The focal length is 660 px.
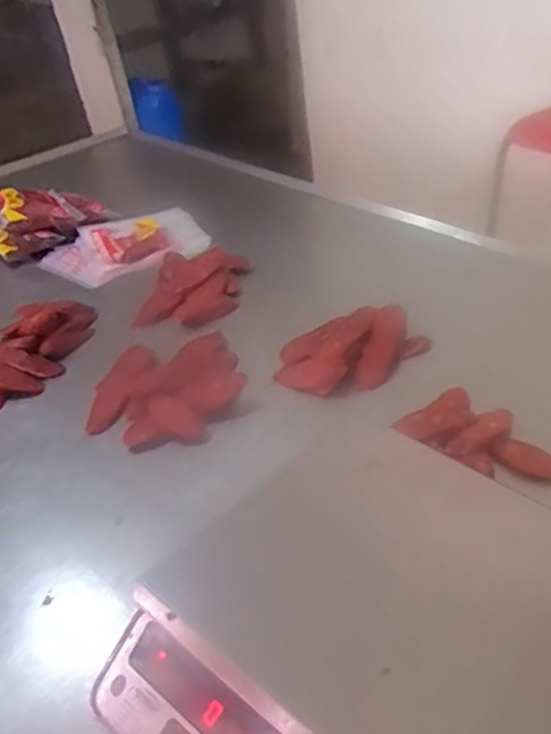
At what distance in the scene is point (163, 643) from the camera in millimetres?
468

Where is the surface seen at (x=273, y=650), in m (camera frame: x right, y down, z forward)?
(-0.001, 0.229, 0.516)

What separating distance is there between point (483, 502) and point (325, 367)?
33.4 cm

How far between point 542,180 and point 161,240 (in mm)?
1390

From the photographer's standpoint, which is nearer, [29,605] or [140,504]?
[29,605]

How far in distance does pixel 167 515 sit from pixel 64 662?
6.86 inches

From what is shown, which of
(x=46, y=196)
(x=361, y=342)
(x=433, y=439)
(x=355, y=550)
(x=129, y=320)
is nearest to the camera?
(x=355, y=550)

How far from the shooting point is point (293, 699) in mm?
517

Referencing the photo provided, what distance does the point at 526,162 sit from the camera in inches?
80.47

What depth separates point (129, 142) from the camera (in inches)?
75.86

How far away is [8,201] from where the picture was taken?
4.153 ft

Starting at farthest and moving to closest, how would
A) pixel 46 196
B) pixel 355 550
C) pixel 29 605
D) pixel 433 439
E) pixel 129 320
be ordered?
pixel 46 196
pixel 129 320
pixel 433 439
pixel 29 605
pixel 355 550

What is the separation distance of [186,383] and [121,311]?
24.9 centimetres

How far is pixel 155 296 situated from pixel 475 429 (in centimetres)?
56.5

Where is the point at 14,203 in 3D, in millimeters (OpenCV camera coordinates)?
(-451, -281, 1259)

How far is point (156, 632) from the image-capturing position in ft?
1.555

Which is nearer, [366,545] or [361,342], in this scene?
[366,545]

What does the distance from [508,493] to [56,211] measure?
99.2 centimetres

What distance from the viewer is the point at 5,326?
3.393ft

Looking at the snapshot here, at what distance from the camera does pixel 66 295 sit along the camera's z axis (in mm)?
1113

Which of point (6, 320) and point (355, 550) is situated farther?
point (6, 320)

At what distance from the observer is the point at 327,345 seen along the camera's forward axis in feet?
2.860

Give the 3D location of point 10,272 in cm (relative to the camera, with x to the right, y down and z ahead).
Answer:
(-45.0, -15.7, 122.7)
